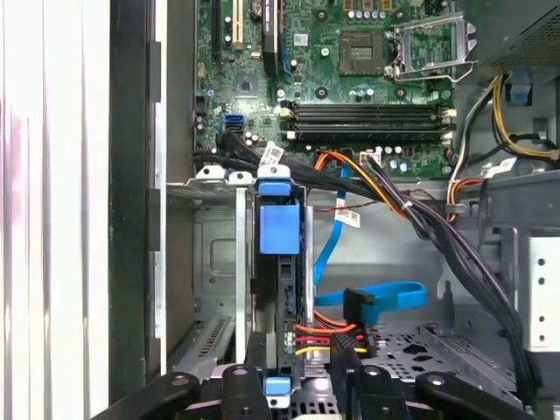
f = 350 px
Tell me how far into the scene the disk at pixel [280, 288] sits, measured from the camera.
19.2cm.
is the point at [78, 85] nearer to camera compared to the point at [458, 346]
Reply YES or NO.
NO.
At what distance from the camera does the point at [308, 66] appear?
33.1cm.
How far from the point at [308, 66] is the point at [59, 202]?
28.4cm.
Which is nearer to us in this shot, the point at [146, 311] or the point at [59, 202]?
The point at [146, 311].
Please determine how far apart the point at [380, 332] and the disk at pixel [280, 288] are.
18.8cm.
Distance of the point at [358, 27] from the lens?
33.2cm.
